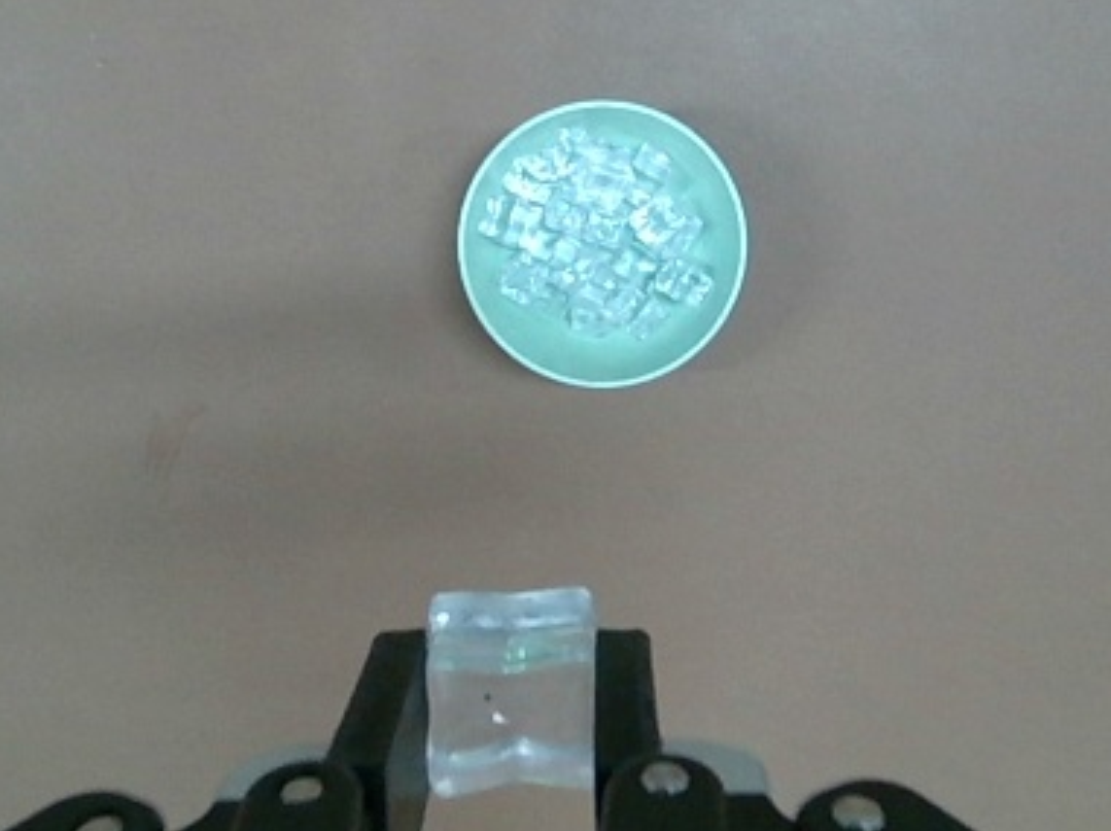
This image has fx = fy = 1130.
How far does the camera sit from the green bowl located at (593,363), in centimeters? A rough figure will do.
around 55 centimeters

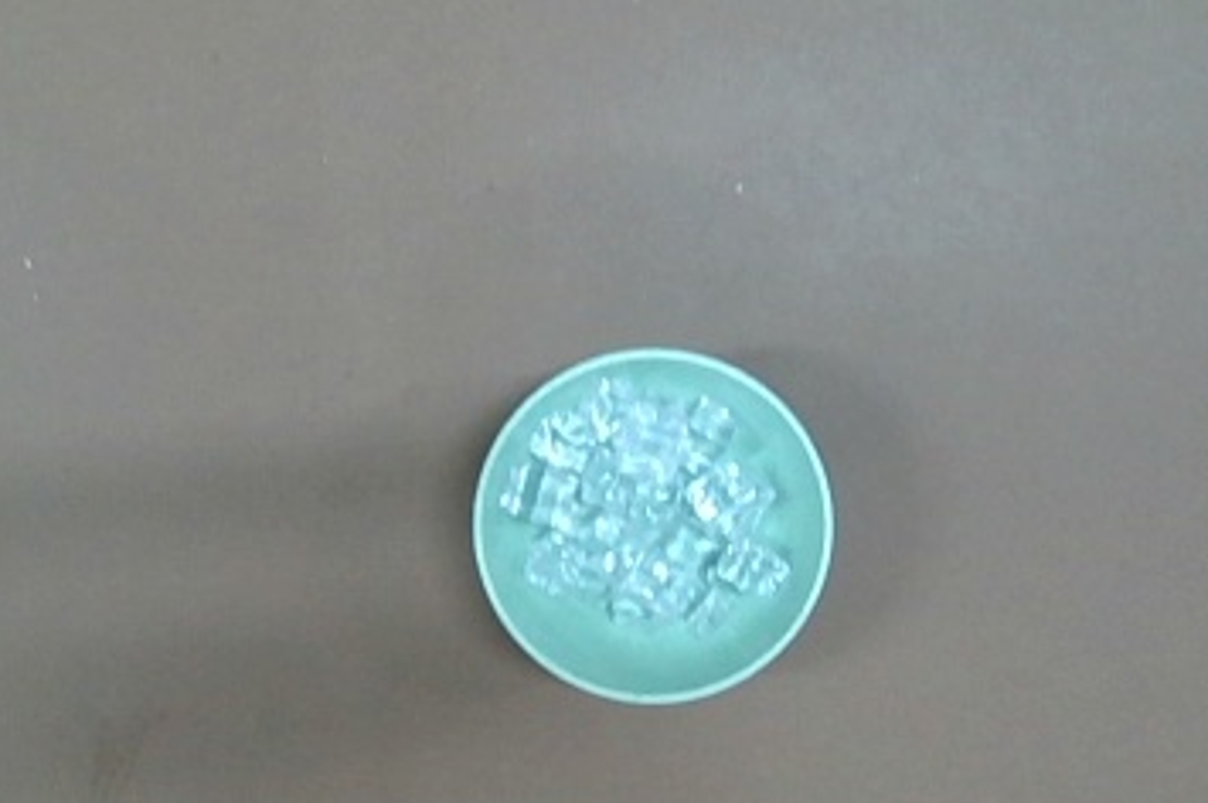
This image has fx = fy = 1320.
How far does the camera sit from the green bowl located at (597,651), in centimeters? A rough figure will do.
around 52 centimeters

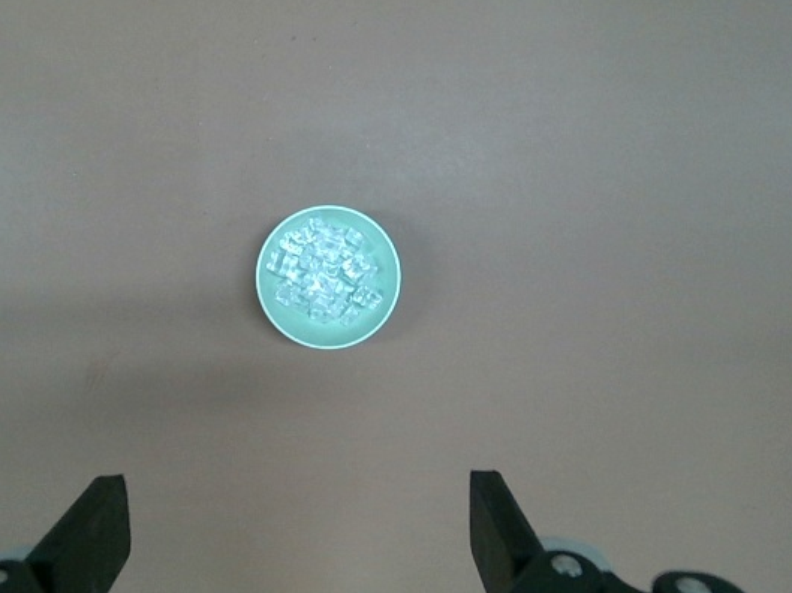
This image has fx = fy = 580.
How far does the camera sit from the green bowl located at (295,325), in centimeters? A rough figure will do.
around 56 centimeters

